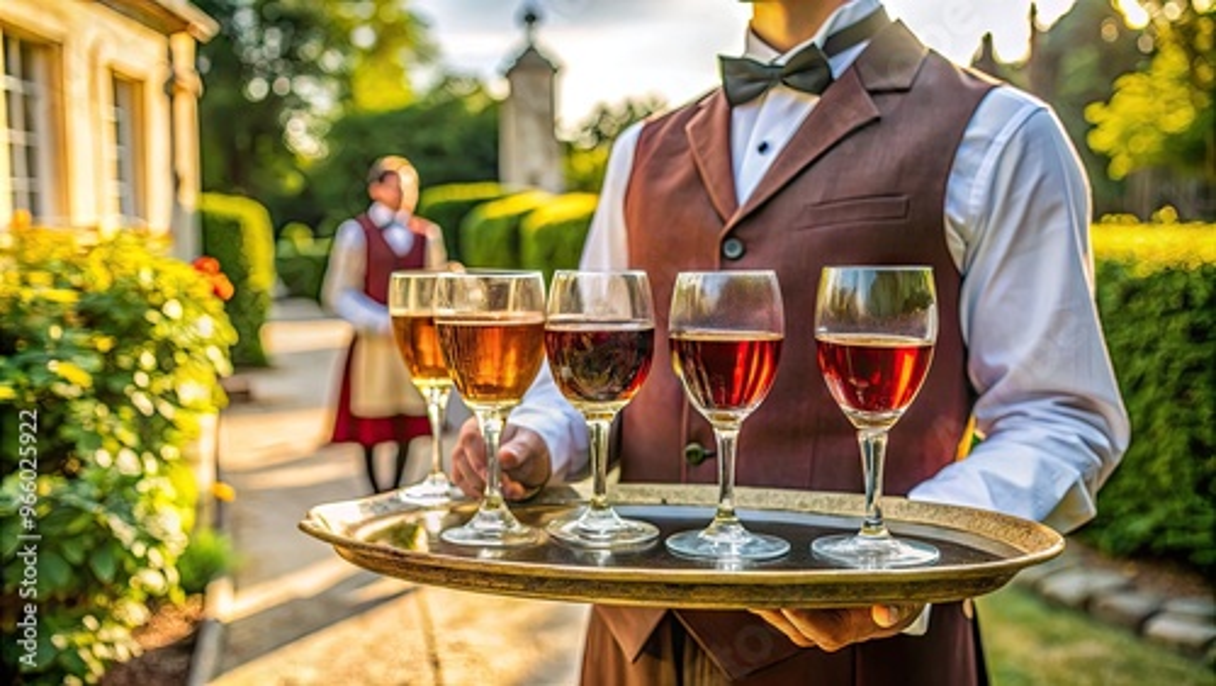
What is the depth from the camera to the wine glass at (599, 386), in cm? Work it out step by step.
Edges: (597, 271), (604, 549)
Actual span across the line of sight ≈ 28.9 cm
Apparent span = sqrt((604 - 597)^2 + (549 - 271)^2) = 278 px
Focal length ≈ 1260 px
Distance = focal length * actual span / apparent span = 1260 * 28.9 / 278 = 131.0 cm
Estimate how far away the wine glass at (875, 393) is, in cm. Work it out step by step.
Edges: (873, 266), (873, 568)
Actual span across the line of sight ≈ 29.3 cm
Apparent span = 568 - 266 = 302 px
Distance = focal length * actual span / apparent span = 1260 * 29.3 / 302 = 122.2 cm
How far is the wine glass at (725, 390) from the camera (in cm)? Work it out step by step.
Edges: (728, 269), (727, 561)
Actual span across the line of sight ≈ 29.2 cm
Apparent span = sqrt((728 - 727)^2 + (561 - 269)^2) = 292 px
Distance = focal length * actual span / apparent span = 1260 * 29.2 / 292 = 126.0 cm
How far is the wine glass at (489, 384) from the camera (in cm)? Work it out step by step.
Edges: (489, 271), (489, 547)
Actual span across the line of sight ≈ 29.7 cm
Apparent span = 547 - 271 = 276 px
Distance = focal length * actual span / apparent span = 1260 * 29.7 / 276 = 135.6 cm
